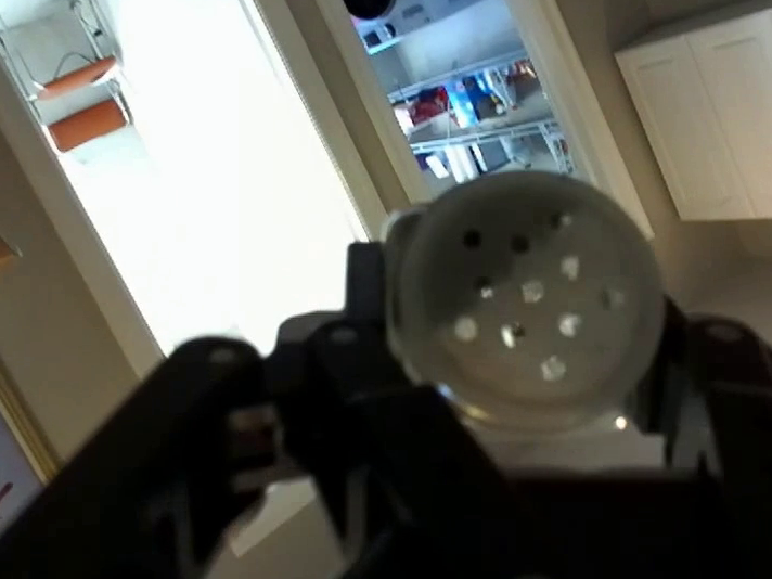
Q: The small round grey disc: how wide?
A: 2 in
